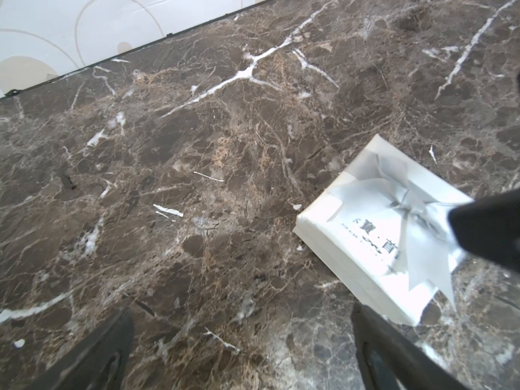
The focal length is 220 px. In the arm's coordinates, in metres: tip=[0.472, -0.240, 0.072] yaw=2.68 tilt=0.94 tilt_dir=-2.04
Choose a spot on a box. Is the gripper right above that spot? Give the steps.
Box: at (372, 229)
Where the gripper would land: (242, 315)
Error right in the image ≈ 0.078 m
Error up in the image ≈ 0.042 m
Image right, in the arm's axes = (cos(yaw), sin(yaw)) = (cos(2.68), sin(2.68)) = (-0.895, 0.445)
Image up, in the arm's axes = (-sin(yaw), cos(yaw)) = (-0.445, -0.895)
Move = error right · image right + error up · image up = 0.078 · (-0.895, 0.445) + 0.042 · (-0.445, -0.895) = (-0.088, -0.003) m
New position = tip + move = (0.472, -0.240) + (-0.088, -0.003) = (0.384, -0.243) m
Distance to move = √((-0.088)² + (-0.003)²) = 0.088 m
Lined up (within 0.02 m)? 0.088 ≥ 0.02, so no
